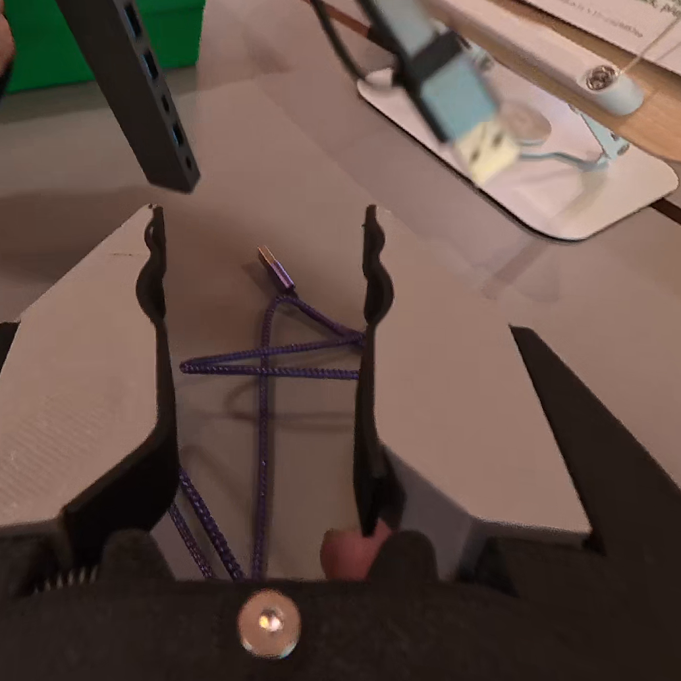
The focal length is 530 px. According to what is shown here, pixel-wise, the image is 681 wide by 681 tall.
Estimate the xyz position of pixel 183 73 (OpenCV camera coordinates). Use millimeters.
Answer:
(-133, -226, 403)

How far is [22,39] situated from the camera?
12.36 inches

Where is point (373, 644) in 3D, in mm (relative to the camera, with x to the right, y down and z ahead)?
(2, 27, 54)

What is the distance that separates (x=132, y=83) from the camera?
0.544 ft

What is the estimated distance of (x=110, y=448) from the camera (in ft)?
0.23

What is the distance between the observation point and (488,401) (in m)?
0.08

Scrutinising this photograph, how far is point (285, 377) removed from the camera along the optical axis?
10.36 inches

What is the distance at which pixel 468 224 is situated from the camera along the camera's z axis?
359mm

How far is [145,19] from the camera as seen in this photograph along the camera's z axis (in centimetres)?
35.2

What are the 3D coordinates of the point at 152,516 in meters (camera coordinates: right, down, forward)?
(-0.028, 0.024, 0.078)

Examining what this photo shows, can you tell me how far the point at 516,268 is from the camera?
0.34m

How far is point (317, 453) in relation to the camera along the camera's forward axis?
0.25m
